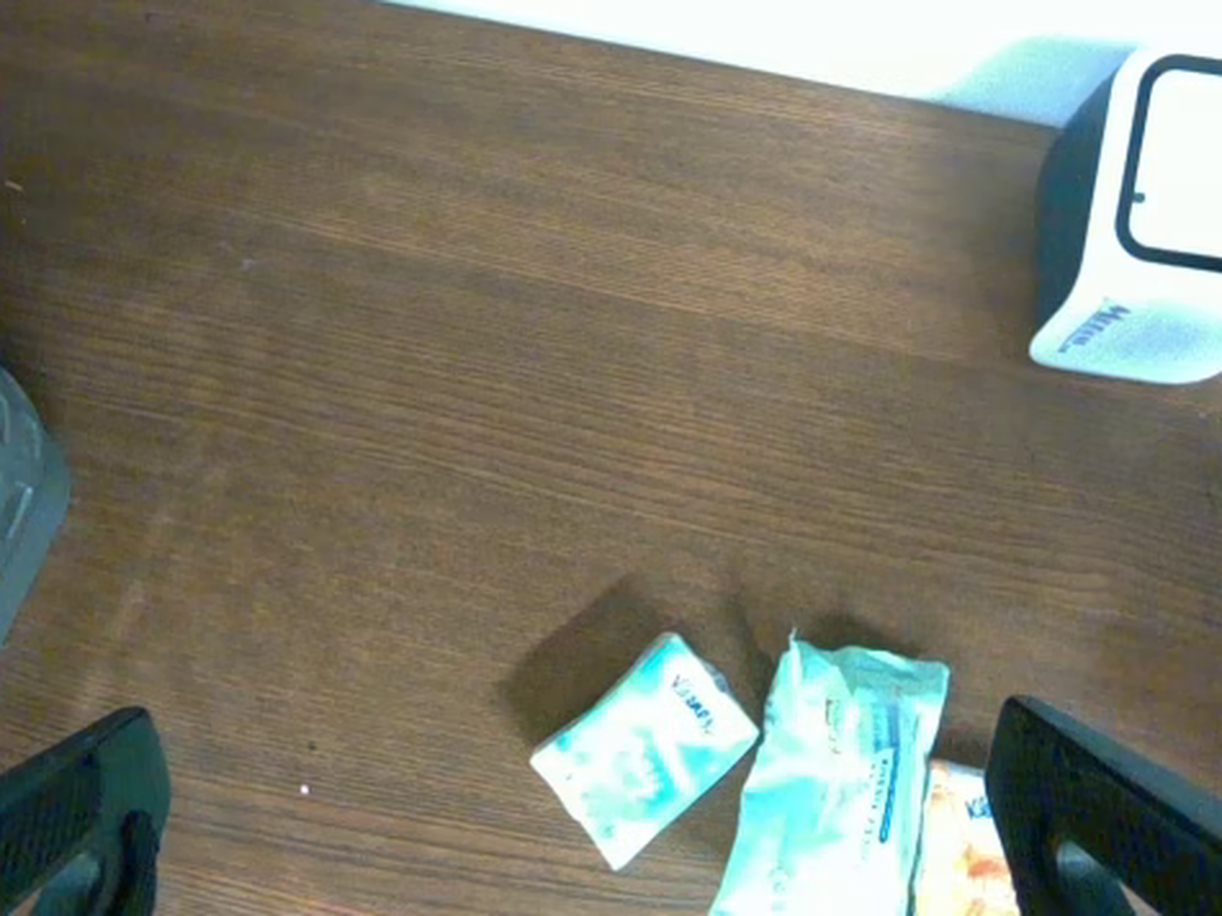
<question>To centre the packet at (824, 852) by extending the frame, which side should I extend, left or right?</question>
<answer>Right</answer>
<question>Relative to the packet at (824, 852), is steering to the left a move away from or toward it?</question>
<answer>Away from</answer>
